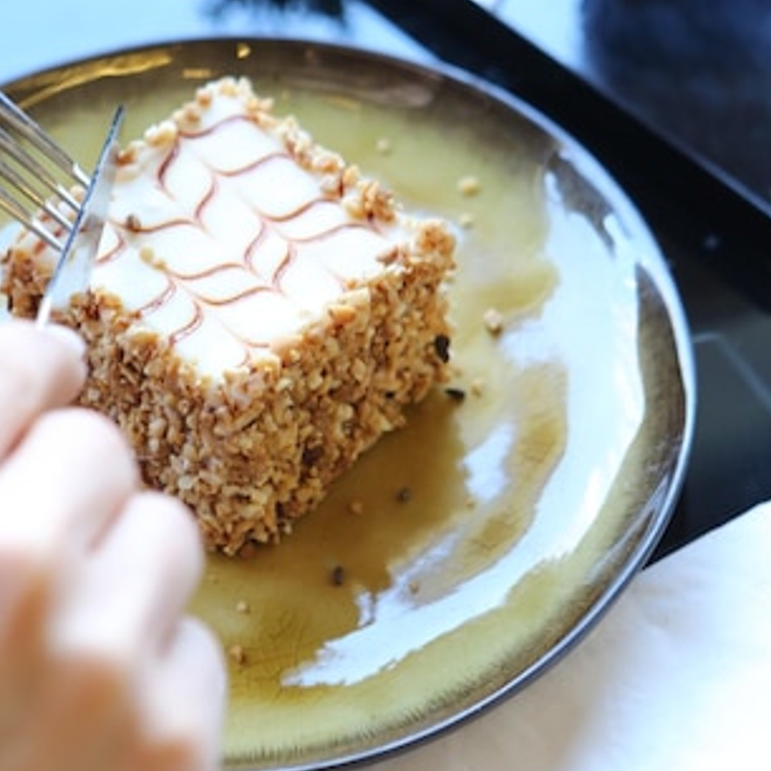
<question>How wide must the gripper open to fit around the white icing on cake at (235,235)? Measure in cm.</question>
<answer>6.5 cm</answer>
<question>What's the distance from my viewpoint to the layered cake sponge at (253,311)? Measure in cm.</question>
<answer>65.0 cm</answer>
